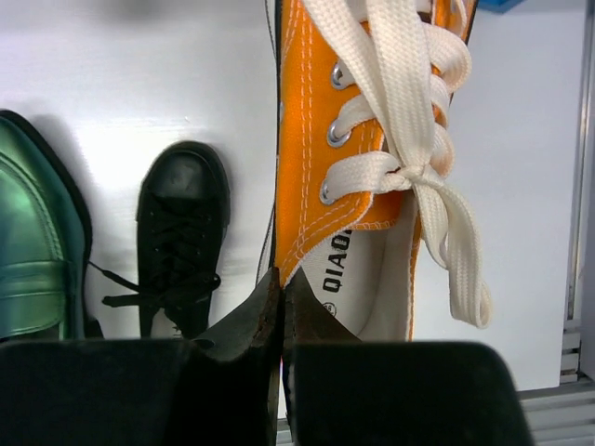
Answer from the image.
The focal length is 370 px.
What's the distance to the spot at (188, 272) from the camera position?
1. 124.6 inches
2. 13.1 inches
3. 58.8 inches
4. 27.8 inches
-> 2. 13.1 inches
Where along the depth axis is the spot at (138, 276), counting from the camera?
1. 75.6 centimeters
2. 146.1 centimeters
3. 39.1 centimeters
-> 3. 39.1 centimeters
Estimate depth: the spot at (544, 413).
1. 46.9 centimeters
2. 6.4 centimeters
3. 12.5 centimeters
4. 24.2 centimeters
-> 1. 46.9 centimeters
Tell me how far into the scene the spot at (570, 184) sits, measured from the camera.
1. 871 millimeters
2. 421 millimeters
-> 2. 421 millimeters
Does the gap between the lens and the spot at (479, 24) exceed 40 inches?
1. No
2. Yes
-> 1. No
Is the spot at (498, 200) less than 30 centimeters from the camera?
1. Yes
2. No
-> 2. No
